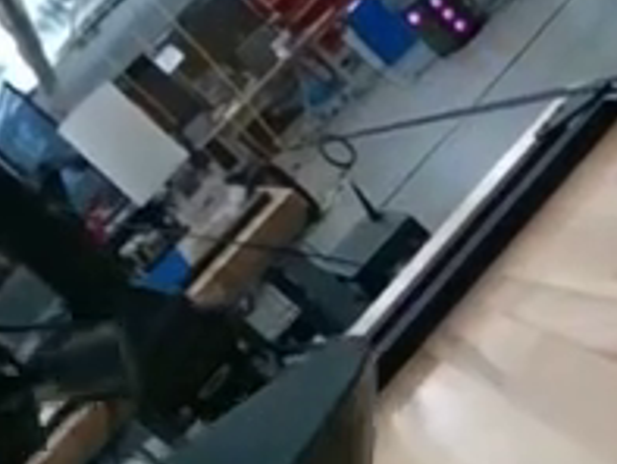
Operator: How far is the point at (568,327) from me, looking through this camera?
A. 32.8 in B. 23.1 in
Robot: B. 23.1 in
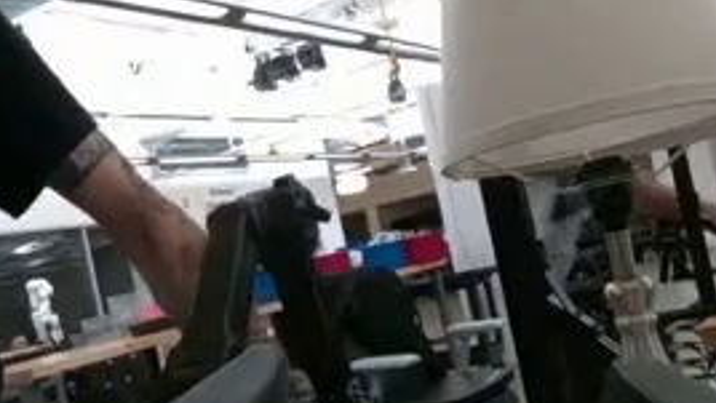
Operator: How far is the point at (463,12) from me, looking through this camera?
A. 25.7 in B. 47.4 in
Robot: A. 25.7 in
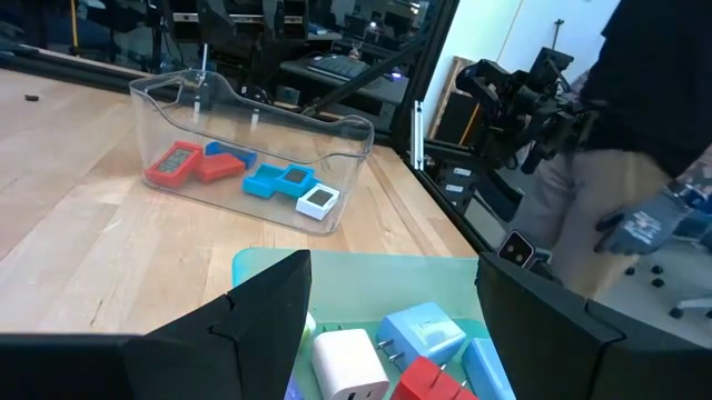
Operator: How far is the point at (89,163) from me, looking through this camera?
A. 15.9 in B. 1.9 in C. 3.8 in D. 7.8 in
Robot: A. 15.9 in
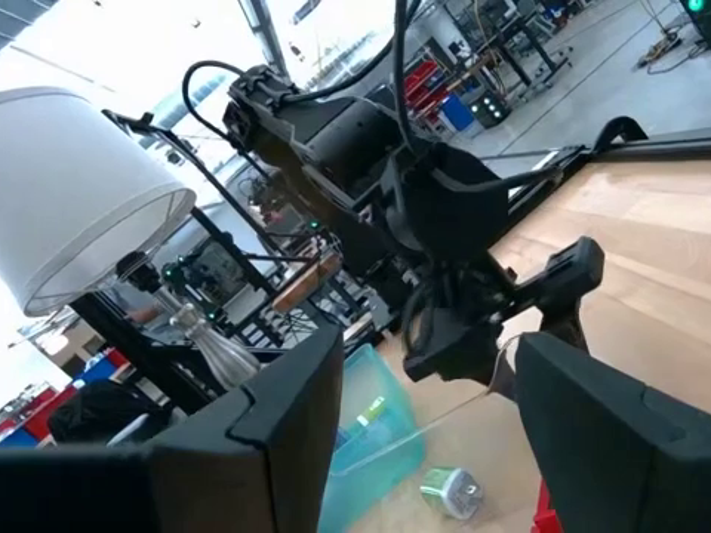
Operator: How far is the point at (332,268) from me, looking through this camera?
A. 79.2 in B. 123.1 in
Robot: A. 79.2 in
